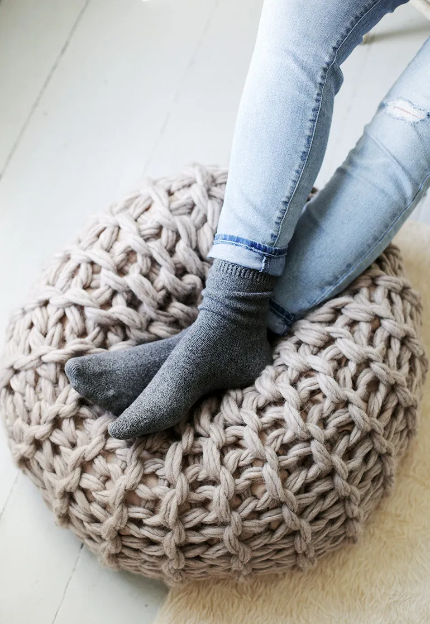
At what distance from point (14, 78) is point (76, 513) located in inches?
33.0

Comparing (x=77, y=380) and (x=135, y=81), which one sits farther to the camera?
(x=135, y=81)

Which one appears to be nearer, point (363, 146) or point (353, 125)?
point (363, 146)

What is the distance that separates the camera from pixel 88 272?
775 millimetres

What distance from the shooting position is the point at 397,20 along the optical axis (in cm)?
114

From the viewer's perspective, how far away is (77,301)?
749mm

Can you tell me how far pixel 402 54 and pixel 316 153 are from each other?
56 centimetres

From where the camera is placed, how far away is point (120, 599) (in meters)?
0.84

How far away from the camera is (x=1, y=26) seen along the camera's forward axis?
1.15 metres

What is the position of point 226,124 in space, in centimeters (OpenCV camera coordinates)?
(2, -36, 111)

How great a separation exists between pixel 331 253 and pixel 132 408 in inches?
12.6

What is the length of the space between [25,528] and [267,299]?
508 mm

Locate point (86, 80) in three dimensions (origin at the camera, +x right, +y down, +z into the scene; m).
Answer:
(-0.25, -0.46, 1.13)

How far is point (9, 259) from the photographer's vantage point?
1.01 m

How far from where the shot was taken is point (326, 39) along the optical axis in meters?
0.71

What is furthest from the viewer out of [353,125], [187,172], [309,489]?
[353,125]

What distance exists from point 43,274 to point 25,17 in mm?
647

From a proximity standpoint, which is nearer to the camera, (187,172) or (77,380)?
(77,380)

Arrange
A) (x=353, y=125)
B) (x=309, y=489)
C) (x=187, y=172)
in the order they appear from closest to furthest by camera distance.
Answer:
(x=309, y=489) < (x=187, y=172) < (x=353, y=125)

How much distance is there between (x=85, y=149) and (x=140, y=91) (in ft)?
0.54

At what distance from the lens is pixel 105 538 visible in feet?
2.31

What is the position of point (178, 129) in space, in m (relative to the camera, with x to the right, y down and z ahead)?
(-0.07, -0.35, 1.11)

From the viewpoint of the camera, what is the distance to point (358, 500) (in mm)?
713
